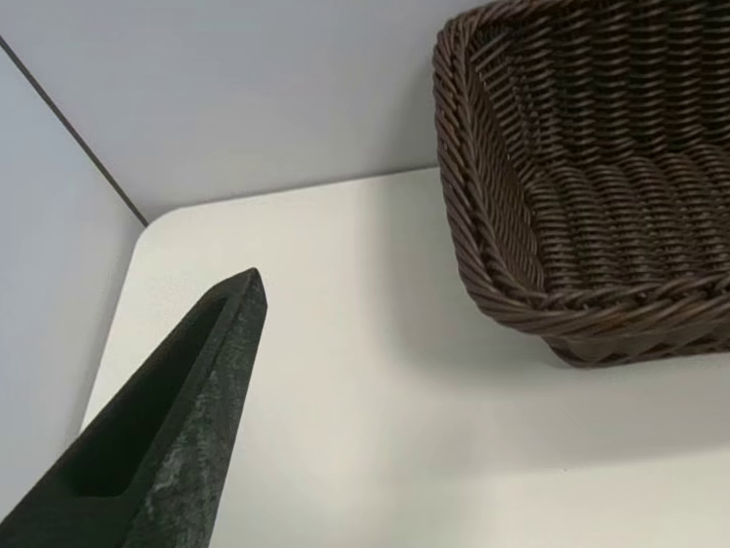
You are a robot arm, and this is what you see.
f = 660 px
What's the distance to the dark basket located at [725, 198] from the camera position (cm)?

34.1cm

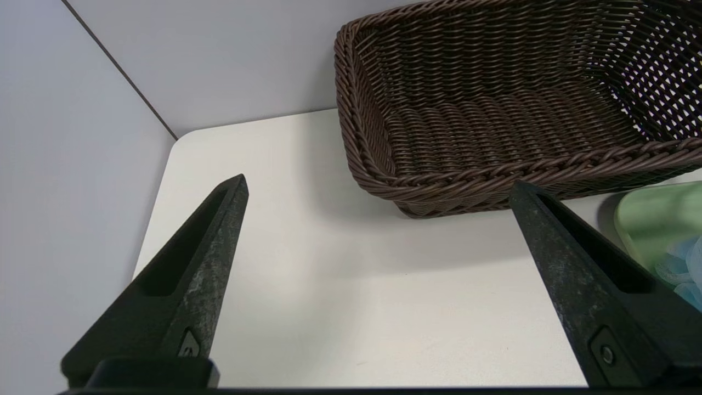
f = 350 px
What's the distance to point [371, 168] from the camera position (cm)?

23.5cm

